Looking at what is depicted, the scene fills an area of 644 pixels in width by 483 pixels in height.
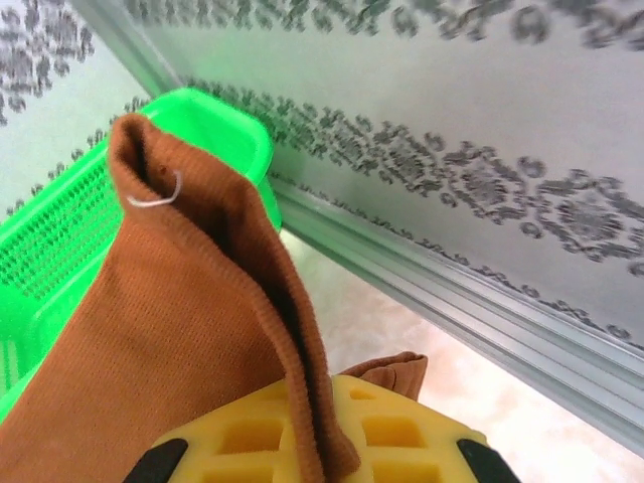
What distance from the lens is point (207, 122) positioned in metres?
0.438

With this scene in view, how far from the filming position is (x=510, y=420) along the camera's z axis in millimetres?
231

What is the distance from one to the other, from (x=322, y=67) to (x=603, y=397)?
0.870 ft

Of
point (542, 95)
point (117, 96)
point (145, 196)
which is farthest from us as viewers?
point (117, 96)

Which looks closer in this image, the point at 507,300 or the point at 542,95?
the point at 542,95

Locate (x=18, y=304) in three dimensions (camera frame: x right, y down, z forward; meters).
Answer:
(-0.353, 0.068, 0.455)

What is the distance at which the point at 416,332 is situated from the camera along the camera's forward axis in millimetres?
285

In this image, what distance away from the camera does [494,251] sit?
0.289 meters

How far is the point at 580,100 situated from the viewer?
0.510ft

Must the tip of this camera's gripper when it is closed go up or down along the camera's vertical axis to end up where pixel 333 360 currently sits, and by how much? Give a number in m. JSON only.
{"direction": "down", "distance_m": 0.051}

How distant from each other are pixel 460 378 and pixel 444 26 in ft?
0.668

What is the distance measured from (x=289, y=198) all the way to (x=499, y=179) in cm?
27.2

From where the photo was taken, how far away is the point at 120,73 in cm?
46.8

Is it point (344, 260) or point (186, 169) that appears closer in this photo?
point (186, 169)

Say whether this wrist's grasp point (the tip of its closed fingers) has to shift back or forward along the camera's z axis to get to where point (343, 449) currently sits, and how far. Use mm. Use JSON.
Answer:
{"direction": "back", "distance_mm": 34}

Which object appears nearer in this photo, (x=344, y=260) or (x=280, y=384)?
(x=280, y=384)

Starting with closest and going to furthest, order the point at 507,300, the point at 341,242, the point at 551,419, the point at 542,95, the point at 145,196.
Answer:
the point at 145,196 → the point at 542,95 → the point at 551,419 → the point at 507,300 → the point at 341,242

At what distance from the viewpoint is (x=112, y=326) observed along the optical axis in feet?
0.339

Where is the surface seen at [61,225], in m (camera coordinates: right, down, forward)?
(-0.306, -0.023, 0.460)

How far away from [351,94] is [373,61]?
4.1 cm

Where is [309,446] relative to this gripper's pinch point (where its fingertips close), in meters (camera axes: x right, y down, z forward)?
(-0.003, -0.005, -0.033)

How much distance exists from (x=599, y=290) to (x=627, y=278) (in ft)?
0.084

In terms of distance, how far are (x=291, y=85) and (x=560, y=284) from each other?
242mm

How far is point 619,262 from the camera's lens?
0.211 m

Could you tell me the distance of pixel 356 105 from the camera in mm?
266

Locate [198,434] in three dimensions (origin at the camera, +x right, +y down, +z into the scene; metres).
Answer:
(-0.021, 0.031, 0.065)

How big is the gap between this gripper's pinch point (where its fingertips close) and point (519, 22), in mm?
151
